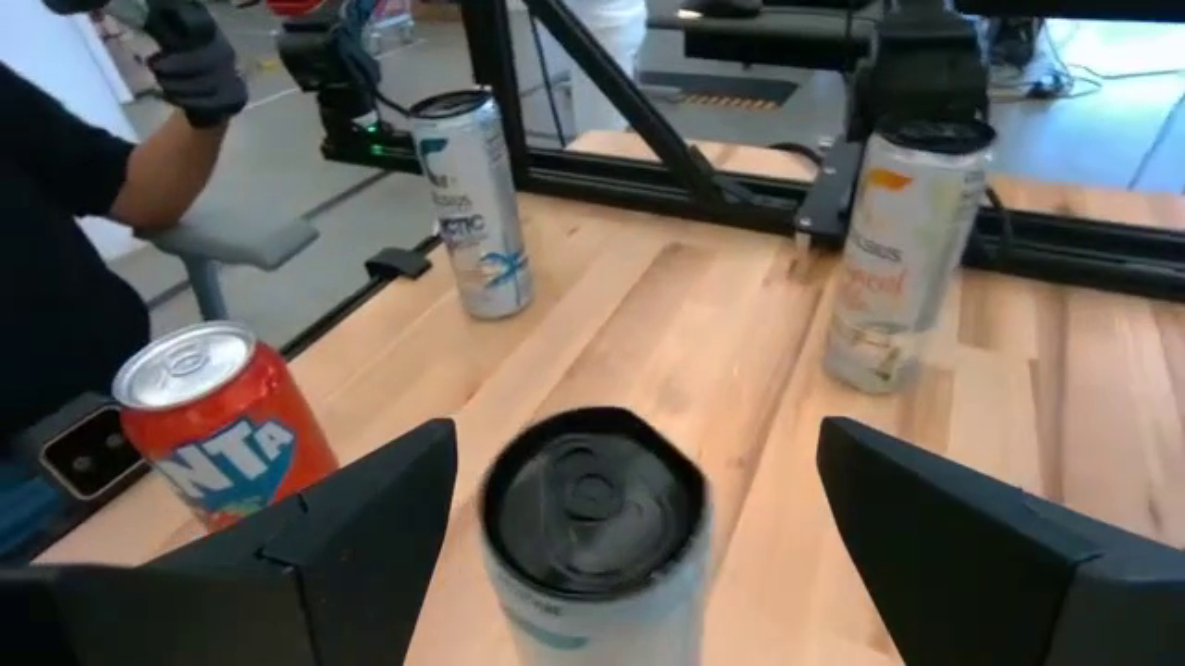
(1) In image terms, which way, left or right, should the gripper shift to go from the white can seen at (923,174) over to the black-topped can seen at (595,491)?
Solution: Left
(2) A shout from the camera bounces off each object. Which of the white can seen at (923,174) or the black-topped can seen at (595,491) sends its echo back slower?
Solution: The white can
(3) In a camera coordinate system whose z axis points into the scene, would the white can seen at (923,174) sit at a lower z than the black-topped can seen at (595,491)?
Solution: No
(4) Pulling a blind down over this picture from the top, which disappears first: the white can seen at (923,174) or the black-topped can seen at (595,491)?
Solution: The white can
